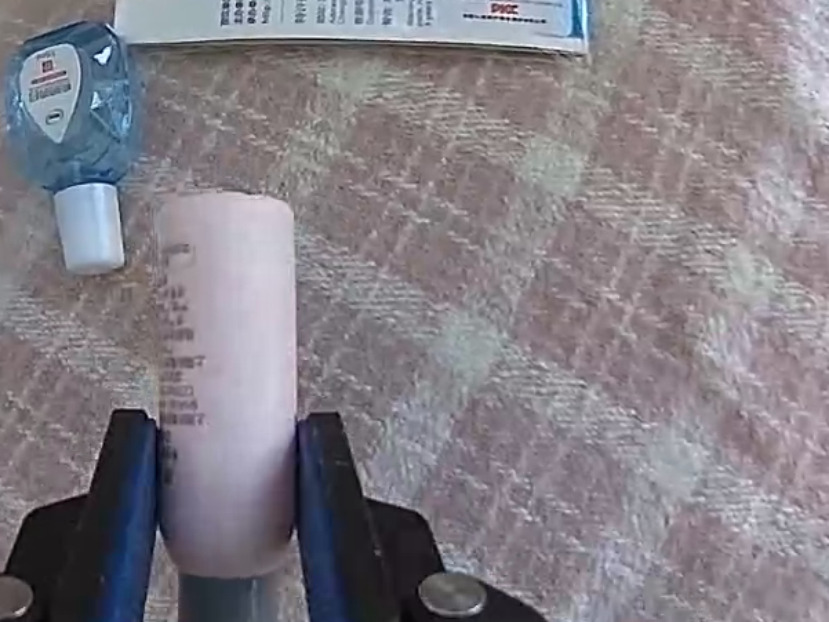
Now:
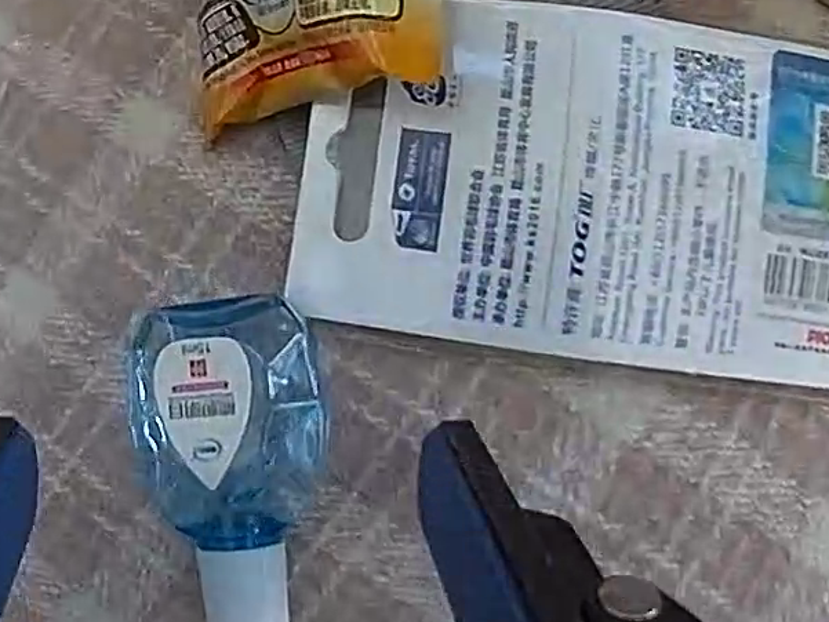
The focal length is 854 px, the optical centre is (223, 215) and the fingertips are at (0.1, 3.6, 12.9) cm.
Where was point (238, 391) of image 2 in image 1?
[73, 74]
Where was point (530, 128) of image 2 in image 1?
out of view
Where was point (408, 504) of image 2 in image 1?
[206, 162]
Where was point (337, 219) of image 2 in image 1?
out of view
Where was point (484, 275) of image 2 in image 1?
out of view
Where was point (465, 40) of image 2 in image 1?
out of view
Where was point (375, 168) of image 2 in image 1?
out of view
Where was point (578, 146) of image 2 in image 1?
out of view
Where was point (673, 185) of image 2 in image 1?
out of view
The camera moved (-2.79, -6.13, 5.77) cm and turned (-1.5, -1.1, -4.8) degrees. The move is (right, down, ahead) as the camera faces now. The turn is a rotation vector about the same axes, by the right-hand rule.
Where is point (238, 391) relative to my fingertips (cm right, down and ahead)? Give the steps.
Match in image 1: (73, 74)
Lens distortion: small
With the camera's turn undone = (73, 74) rotated by (1.5, 1.1, 4.8) degrees = (102, 40)
Shift in y = 40 - 391 = -351 px
Pixels from centre = 40 - 215 = -175 px
Depth = (focal length * move down - pixels from centre * move ahead) / shift = (854 * (-6.13) - (-175) * 5.77) / (-351) = (-5235.02 - (-1009.75)) / (-351) = -4225.27 / (-351) = 12.0 cm
Right of the camera = (x - centre x) * depth / focal length = (238 - 223) * 12.0 / 854 = 0.2 cm
Down from the camera = (y - centre y) * depth / focal length = (391 - 215) * 12.0 / 854 = 2.5 cm
From the fingertips = (right, down, depth) - fingertips = (0.2, 2.5, 12.0) - (0.1, 3.6, 12.9) = (0.1, -1.1, -0.9) cm
If I closed now, would that point be between the fingertips? maybe
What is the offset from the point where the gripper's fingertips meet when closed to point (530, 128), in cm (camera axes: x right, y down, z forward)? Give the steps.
Match in image 1: out of view, so can't triangulate
Depth by eye ≈ 12.3 cm
Right of the camera ≈ 4.7 cm
Down from the camera ≈ -1.3 cm
From the fingertips = (right, down, depth) - fingertips = (4.7, -1.3, 12.3) - (0.1, 3.6, 12.9) = (4.6, -4.9, -0.6) cm
If I closed now, would that point be between the fingertips? no
